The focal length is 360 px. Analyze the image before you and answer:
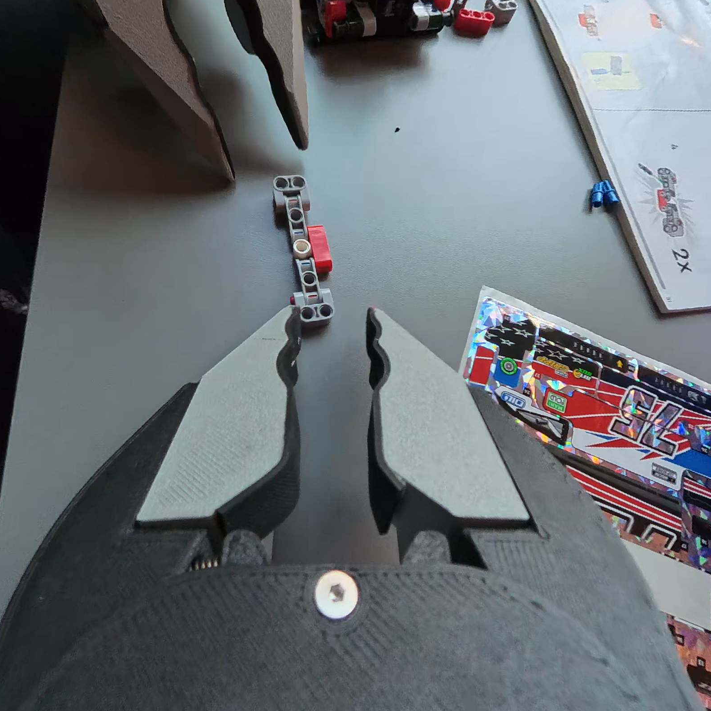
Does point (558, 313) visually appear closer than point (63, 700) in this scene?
No

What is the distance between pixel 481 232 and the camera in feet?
0.629

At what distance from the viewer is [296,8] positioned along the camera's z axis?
0.143 metres

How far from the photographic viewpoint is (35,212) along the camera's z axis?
255 millimetres

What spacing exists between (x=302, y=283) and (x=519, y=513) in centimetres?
11.9

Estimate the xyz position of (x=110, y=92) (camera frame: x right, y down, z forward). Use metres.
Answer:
(-0.123, -0.132, 0.169)

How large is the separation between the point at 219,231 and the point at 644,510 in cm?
22.7

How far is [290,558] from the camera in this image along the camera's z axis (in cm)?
13.4

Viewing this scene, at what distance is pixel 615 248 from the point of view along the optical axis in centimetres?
20.7

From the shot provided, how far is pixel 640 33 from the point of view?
10.05 inches

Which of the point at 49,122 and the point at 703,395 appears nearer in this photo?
the point at 703,395

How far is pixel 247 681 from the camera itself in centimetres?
4.2

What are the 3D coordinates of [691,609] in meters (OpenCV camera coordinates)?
(0.137, 0.104, 0.160)

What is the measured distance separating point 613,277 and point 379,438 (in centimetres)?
19.0

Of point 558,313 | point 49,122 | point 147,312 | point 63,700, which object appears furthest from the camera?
point 49,122

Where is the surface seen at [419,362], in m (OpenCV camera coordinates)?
(0.018, 0.002, 0.104)

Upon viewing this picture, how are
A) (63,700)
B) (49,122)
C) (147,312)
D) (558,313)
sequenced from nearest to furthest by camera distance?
(63,700) < (147,312) < (558,313) < (49,122)

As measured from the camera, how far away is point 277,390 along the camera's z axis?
91 mm

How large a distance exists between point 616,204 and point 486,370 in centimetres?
13.6

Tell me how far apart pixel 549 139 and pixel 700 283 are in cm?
11.6

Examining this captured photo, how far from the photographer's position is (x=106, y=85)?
6.69 inches

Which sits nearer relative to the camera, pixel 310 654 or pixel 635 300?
pixel 310 654

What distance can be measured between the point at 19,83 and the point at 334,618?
39.3cm
